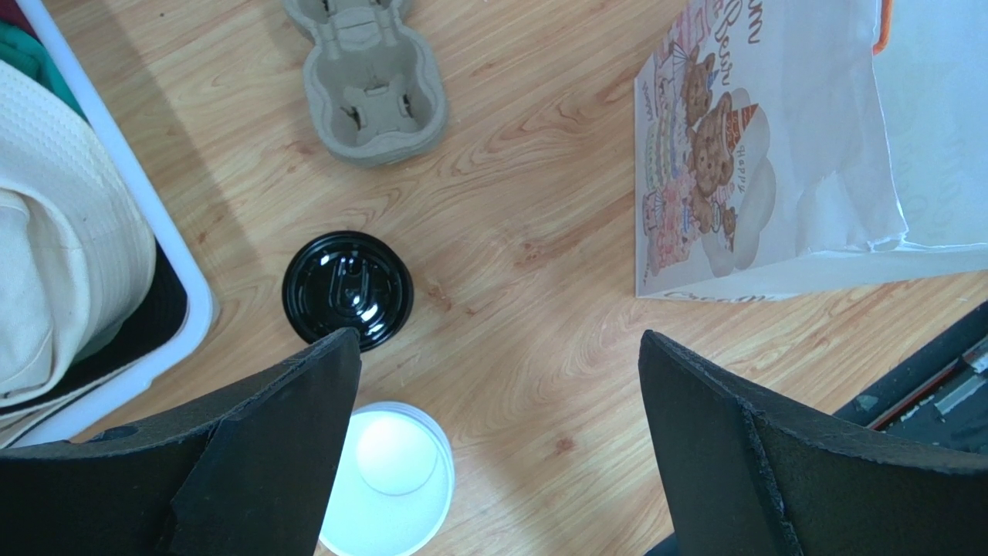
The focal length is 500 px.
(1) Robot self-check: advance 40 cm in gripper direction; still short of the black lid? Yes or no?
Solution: no
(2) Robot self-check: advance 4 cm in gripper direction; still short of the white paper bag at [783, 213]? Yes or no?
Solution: yes
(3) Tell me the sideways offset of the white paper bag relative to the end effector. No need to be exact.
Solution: right by 13 cm
